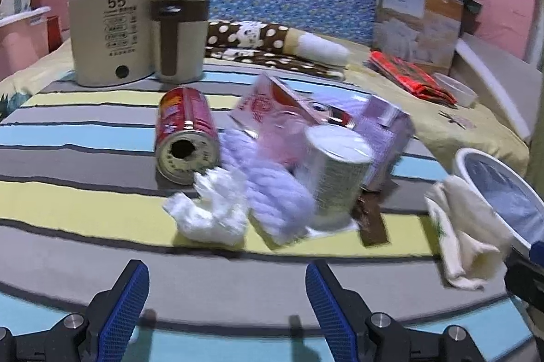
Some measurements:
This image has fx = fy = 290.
If the photo were rotated 180 degrees, would the crumpled white tissue be to the right or left of the cream kettle?
Answer: left
With columns numbered from the left edge, is the column shift that would bring the cream kettle to the centre negative or positive?
Answer: positive
A shout from the camera bounces off each object. Which of the mug or the crumpled white tissue sends its echo back slower?
Answer: the mug
